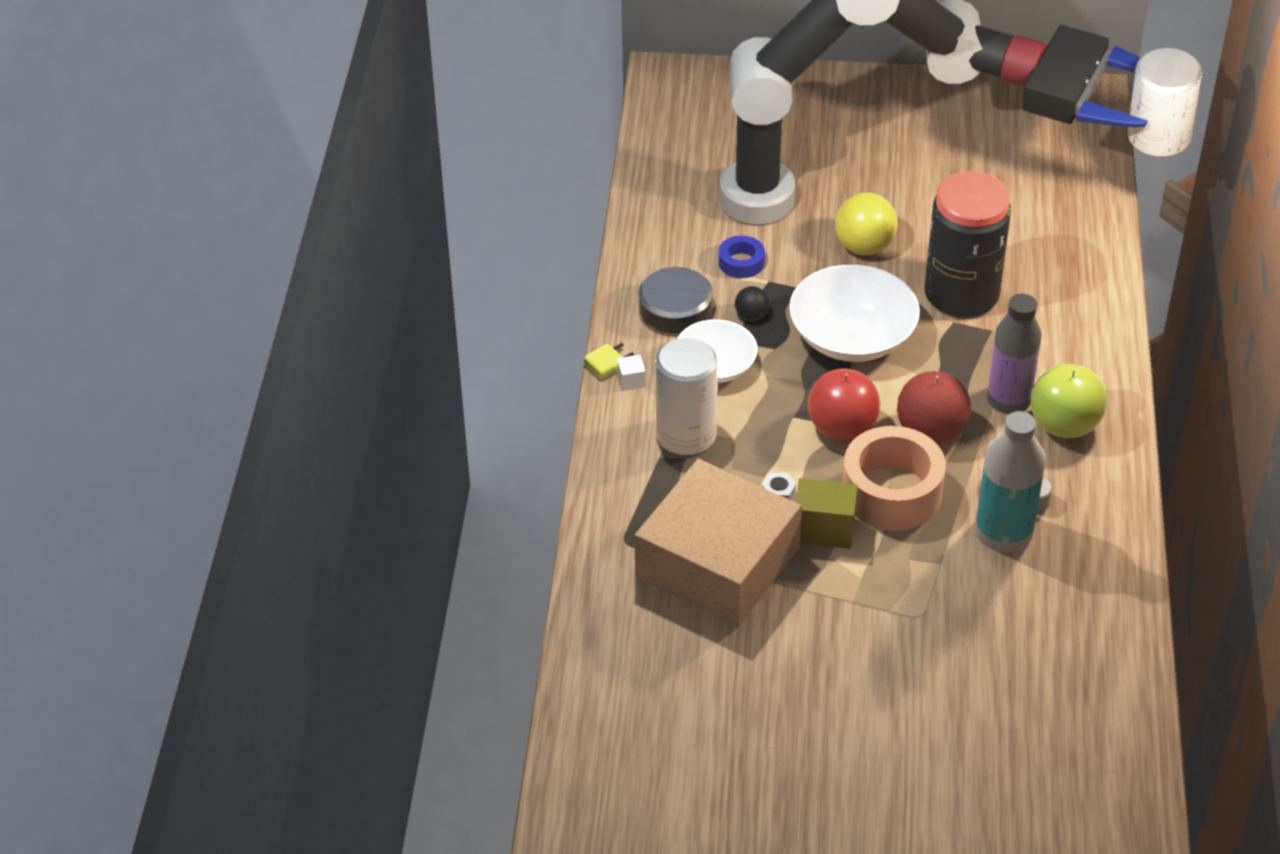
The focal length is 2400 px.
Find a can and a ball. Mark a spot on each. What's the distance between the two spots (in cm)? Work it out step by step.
Can: at (686, 396), depth ≈ 254.1 cm
Ball: at (866, 224), depth ≈ 278.0 cm
Difference in the image plane ≈ 29.4 cm
Depth difference = 278.0 - 254.1 = 23.9 cm
Total distance = sqrt(difference in the image plane^2 + depth difference^2) = sqrt(29.4^2 + 23.9^2) = 37.9 cm
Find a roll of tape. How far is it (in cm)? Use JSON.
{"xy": [741, 247], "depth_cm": 282.8}
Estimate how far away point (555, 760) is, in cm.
233.7
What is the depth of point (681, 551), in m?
2.429
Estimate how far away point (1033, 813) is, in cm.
228.9
